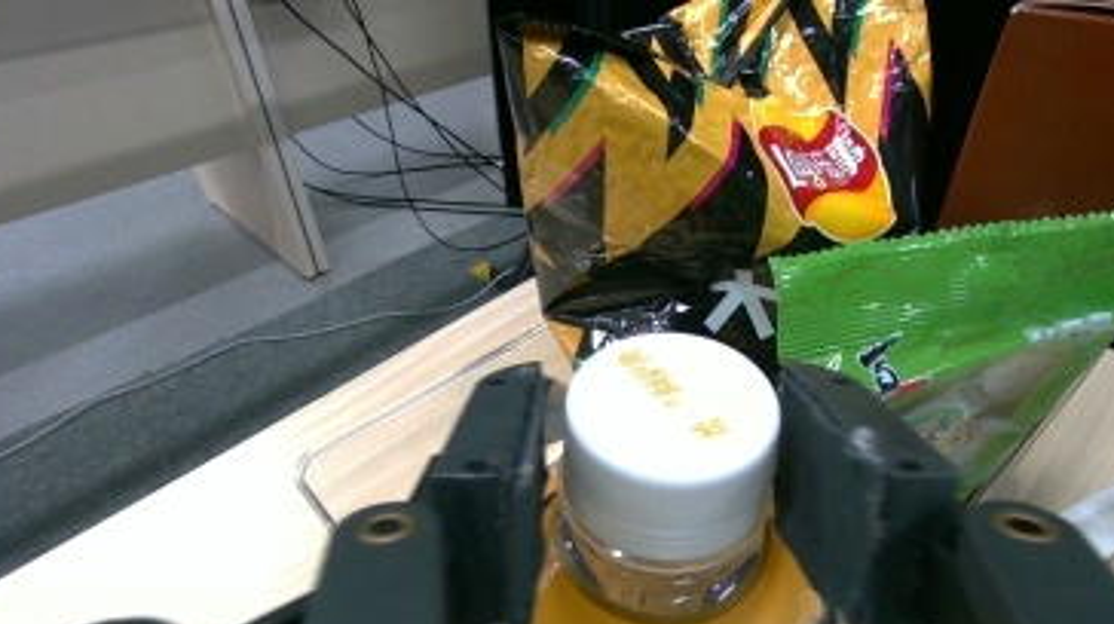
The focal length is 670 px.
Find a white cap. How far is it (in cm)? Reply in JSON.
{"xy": [668, 405], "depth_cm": 7.8}
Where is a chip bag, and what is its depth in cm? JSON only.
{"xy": [723, 130], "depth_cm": 16.9}
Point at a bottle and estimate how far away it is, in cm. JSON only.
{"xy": [677, 610], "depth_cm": 8.3}
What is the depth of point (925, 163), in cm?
21.1
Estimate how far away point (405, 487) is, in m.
0.294
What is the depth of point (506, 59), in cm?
15.2
